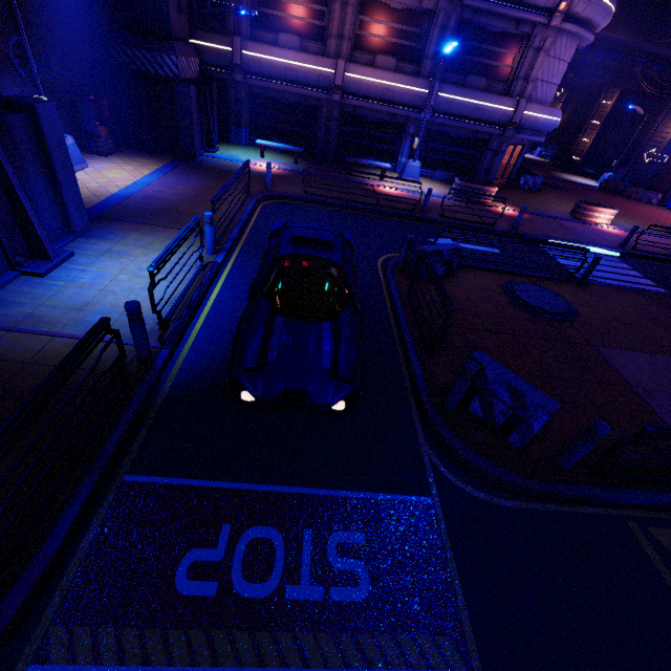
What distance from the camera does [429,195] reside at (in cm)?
1432

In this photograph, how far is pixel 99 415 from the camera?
4.60 metres

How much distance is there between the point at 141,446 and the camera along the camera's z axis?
15.3 feet

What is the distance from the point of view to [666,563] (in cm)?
461

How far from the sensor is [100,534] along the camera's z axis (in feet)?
12.4

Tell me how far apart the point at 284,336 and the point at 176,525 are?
9.13 ft

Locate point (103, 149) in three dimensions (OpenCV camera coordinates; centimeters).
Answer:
(-932, -747, 1347)

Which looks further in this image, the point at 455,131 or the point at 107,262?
the point at 455,131

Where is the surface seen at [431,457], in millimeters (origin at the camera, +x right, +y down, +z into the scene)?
(1518, 1933, 5309)

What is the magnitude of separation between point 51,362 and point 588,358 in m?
10.8

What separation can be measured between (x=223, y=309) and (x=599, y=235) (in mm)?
19188

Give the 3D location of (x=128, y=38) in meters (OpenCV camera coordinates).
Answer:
(-8.38, -12.02, 13.57)

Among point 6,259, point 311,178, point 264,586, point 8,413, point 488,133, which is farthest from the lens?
point 488,133

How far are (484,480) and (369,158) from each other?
19756 millimetres

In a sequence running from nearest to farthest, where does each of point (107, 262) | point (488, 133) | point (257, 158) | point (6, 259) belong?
point (6, 259) < point (107, 262) < point (257, 158) < point (488, 133)

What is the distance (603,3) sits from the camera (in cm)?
1581

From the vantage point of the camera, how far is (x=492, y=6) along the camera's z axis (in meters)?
15.7

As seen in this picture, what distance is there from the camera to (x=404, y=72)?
17.8 meters

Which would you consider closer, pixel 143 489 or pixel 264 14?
pixel 143 489

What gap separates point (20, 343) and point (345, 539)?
5.92 m

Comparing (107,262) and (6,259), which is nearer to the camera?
(6,259)

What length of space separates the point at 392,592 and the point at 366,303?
6060mm

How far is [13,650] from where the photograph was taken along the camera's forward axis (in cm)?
300
